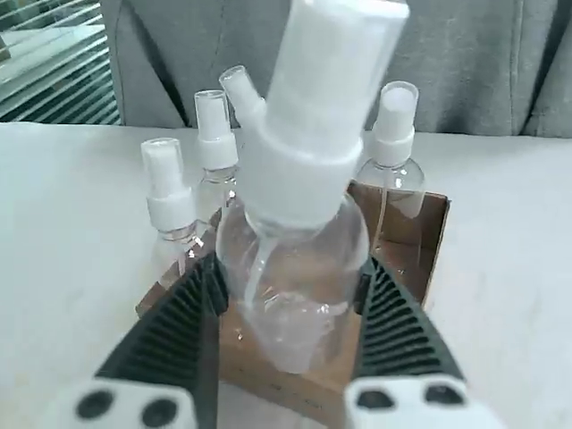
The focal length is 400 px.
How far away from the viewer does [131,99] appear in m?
0.519

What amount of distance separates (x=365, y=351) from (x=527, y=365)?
0.203 metres

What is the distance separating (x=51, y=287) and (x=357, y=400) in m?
0.352

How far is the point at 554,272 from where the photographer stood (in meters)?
0.290

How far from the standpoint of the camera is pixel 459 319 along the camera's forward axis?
271 mm

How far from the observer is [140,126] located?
21.62 inches

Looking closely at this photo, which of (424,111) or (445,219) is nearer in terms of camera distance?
(445,219)

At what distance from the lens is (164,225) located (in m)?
0.203

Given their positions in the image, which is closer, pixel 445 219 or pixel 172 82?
pixel 445 219

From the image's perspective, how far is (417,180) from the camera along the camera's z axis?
0.785 ft

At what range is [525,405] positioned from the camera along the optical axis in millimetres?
226

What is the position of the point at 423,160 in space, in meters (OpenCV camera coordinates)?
(0.131, -0.056, 0.413)

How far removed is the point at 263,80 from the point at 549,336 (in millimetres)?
353

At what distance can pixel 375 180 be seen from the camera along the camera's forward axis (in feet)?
0.762

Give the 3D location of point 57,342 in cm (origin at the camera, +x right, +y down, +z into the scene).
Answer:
(-17.6, 9.5, 30.1)

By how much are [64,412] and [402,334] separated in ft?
0.229
